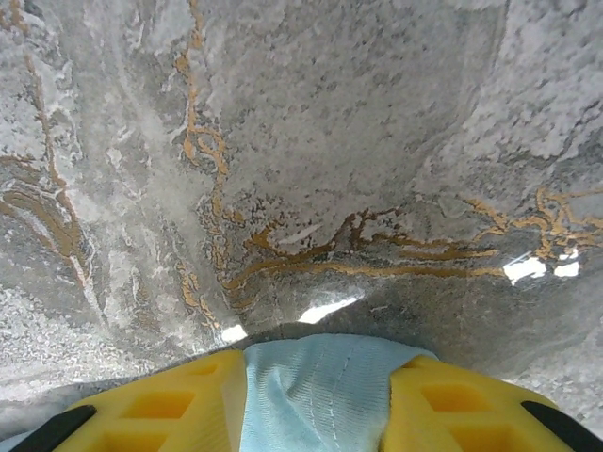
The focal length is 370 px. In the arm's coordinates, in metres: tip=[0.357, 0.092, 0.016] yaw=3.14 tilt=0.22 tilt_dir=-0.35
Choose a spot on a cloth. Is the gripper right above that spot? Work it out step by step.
Cloth: at (317, 388)
Where the gripper would land: (306, 365)
Gap right in the picture ≈ 0.003 m
Gap up in the picture ≈ 0.000 m
Picture right, in the arm's axes = (cos(yaw), sin(yaw)) = (cos(3.14), sin(3.14)) = (-1.000, 0.002)
Picture up, in the arm's axes = (-sin(yaw), cos(yaw)) = (-0.002, -1.000)
Move = gap right * picture right + gap up * picture up = 0.003 * (-1.000, 0.002) + 0.000 * (-0.002, -1.000) = (-0.003, 0.000) m
New position = tip + move = (0.357, 0.092) + (-0.003, 0.000) = (0.354, 0.092) m
Length of the move = sqrt((-0.003)^2 + 0.000^2) = 0.003 m
Lined up (within 0.02 m)? 0.003 < 0.02, so yes
